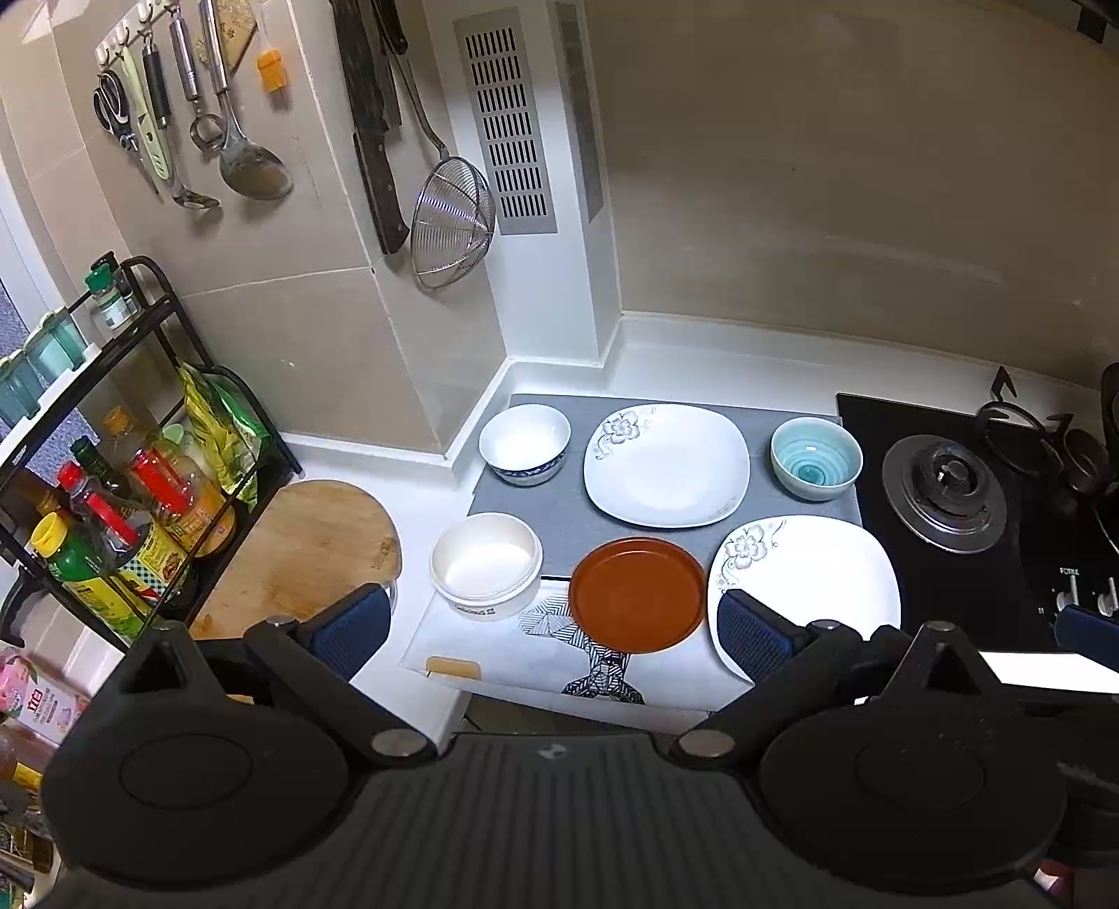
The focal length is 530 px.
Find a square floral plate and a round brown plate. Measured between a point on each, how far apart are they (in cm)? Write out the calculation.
Square floral plate: pixel (668, 463), depth ≈ 65.4 cm
Round brown plate: pixel (637, 593), depth ≈ 53.3 cm
Difference across the image ≈ 14.9 cm
Depth difference = 65.4 − 53.3 = 12.1 cm
Straight-line distance = √(difference across the image² + depth difference²) = √(14.9² + 12.1²) = 19.2 cm
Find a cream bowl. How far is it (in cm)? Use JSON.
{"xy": [485, 566], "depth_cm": 57.7}
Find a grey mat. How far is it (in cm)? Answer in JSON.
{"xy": [559, 517], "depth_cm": 62.0}
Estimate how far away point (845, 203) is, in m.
0.575
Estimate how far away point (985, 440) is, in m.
0.593
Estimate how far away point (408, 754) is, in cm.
5.7
